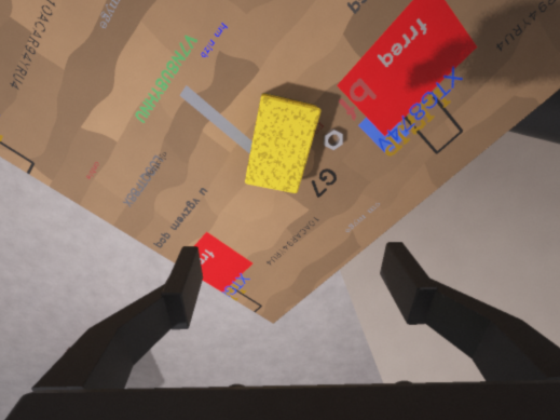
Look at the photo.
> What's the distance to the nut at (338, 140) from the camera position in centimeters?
32.0 cm
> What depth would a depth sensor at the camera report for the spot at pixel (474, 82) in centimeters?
30.8 cm
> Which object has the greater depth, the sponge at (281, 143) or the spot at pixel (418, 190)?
the spot at pixel (418, 190)
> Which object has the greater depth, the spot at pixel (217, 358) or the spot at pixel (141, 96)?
the spot at pixel (217, 358)
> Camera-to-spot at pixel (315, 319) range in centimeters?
145.4 cm
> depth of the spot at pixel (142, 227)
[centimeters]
36.1 cm
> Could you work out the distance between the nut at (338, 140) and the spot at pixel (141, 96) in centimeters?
21.7 cm
